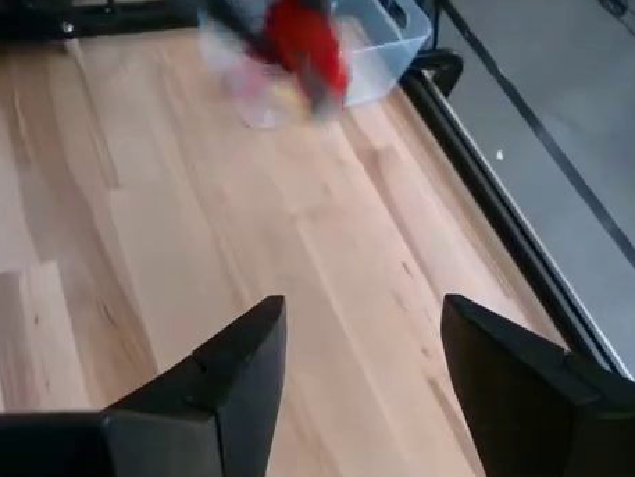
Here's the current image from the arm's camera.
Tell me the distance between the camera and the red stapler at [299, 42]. 14.6 cm from the camera.
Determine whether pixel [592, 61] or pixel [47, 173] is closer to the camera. Pixel [47, 173] is closest.
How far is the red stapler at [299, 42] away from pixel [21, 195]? Around 29.3 cm.
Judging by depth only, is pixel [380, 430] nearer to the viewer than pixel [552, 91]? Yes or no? Yes.
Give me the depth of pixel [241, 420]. 6.8 cm from the camera.
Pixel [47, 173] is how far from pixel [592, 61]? Straight line: 254.9 cm.
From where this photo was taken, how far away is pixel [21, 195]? 34.0 cm.
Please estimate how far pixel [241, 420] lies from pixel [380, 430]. Roughly 27.9 cm in a straight line.
